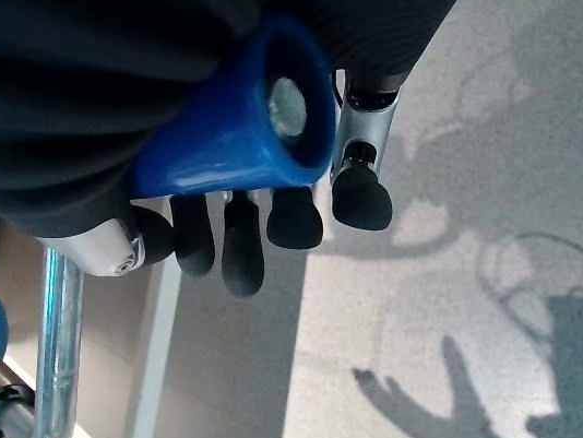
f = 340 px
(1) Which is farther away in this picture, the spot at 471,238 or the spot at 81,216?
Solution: spot at 471,238
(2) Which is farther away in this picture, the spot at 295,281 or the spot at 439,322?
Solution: spot at 295,281
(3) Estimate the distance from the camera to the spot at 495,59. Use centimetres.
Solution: 49.1
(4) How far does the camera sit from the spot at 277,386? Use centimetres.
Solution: 51.2
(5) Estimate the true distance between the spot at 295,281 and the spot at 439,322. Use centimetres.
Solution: 20.5
